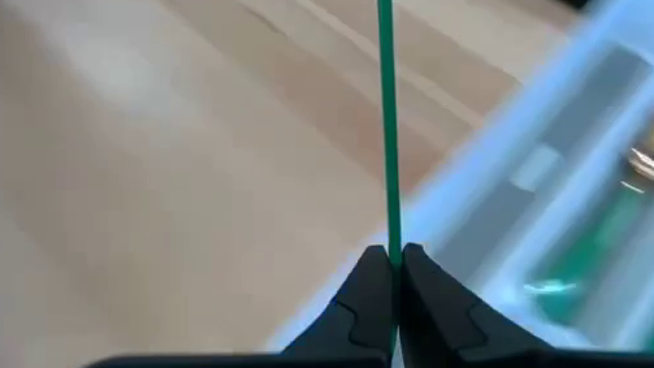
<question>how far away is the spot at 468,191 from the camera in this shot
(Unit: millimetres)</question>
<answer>about 272 millimetres</answer>
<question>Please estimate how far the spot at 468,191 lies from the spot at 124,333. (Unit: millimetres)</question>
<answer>about 232 millimetres</answer>
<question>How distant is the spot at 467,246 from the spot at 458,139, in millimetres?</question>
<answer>about 83 millimetres</answer>
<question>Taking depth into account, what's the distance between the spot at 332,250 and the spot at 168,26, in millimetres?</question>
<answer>about 258 millimetres</answer>
